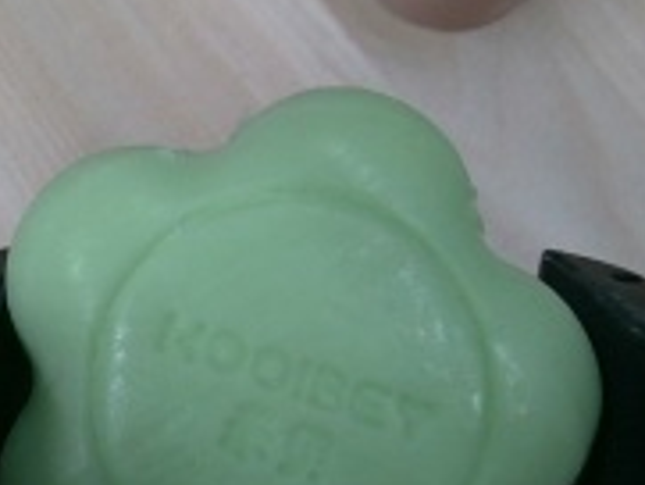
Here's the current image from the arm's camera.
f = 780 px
- depth from camera for the point at (532, 105)
A. 0.091 metres B. 0.182 metres C. 0.129 metres
- B
- Kindly provide the distance between the green flower-shaped soap at pixel (301, 390) and the point at (532, 105).
A. 0.346 metres B. 0.130 metres C. 0.213 metres
- B
- Quick one: depth of the green flower-shaped soap at pixel (301, 390)?
A. 0.069 metres B. 0.041 metres
- A
